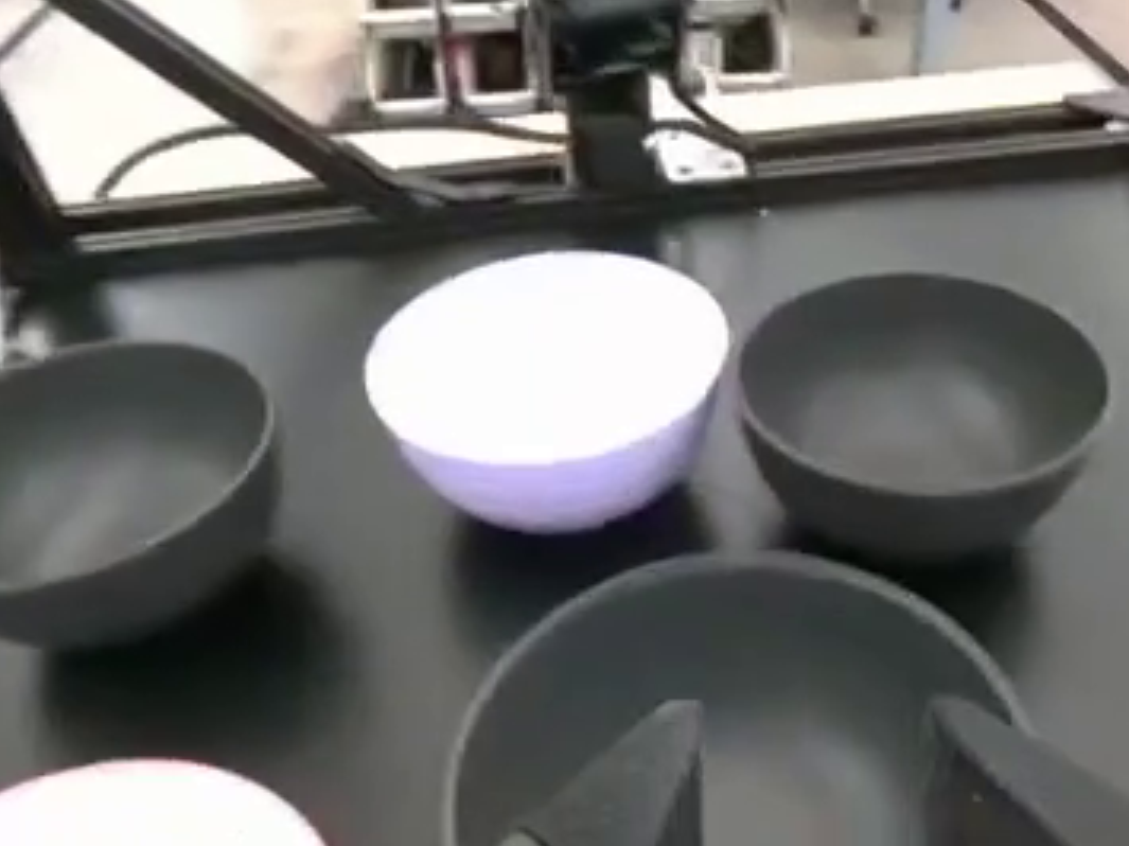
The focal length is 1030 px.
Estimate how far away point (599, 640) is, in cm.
31.4
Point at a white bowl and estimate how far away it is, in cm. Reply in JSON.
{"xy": [548, 364], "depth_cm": 48.2}
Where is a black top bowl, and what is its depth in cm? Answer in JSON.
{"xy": [920, 383], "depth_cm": 47.7}
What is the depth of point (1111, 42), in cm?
293.5
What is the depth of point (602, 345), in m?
0.48
